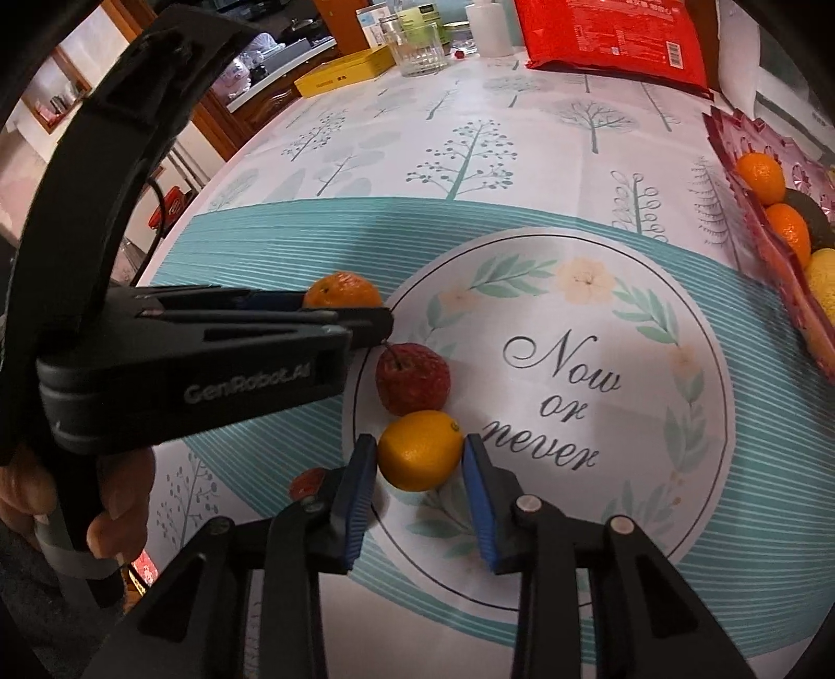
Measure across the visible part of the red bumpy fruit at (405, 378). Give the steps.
Actual span ≈ 3.3 cm
Edge pixels: (375, 381), (451, 376)
Span in pixels = sqrt((451 - 375)^2 + (381 - 376)^2) = 76 px
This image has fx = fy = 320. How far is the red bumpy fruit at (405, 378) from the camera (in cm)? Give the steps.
Depth = focal length * actual span / span in pixels = 320 * 3.3 / 76 = 13.9 cm
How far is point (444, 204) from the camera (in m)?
0.20
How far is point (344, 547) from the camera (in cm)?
6.6
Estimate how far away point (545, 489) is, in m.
0.12
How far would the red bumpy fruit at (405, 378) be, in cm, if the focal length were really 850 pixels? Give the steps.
Depth = focal length * actual span / span in pixels = 850 * 3.3 / 76 = 36.9 cm
